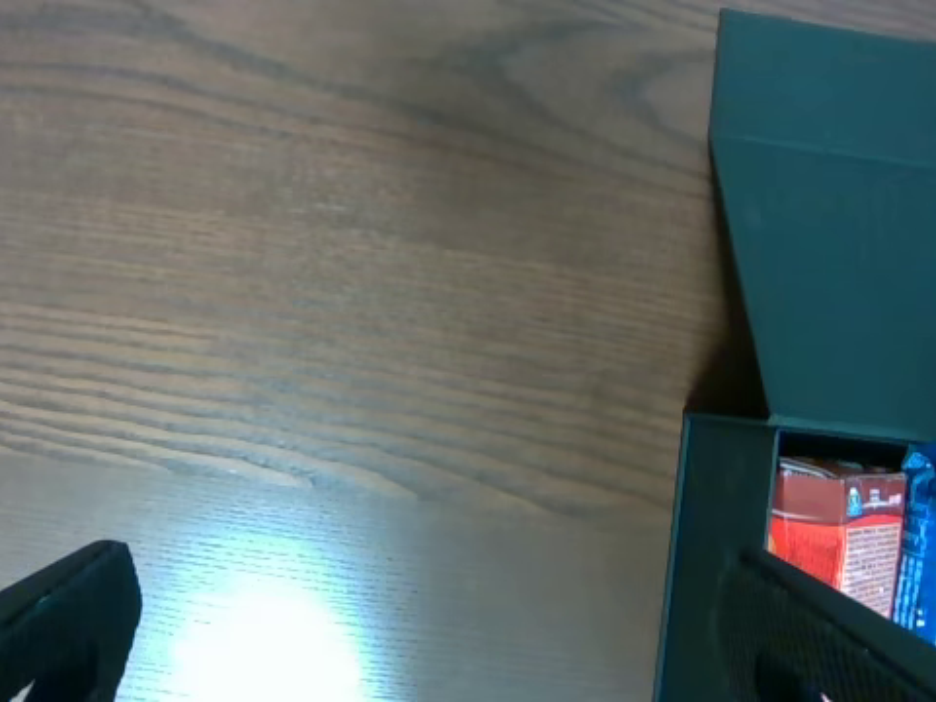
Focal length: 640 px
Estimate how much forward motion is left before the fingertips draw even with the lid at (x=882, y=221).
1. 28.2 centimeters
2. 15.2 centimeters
1
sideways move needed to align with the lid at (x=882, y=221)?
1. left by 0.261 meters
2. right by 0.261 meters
2
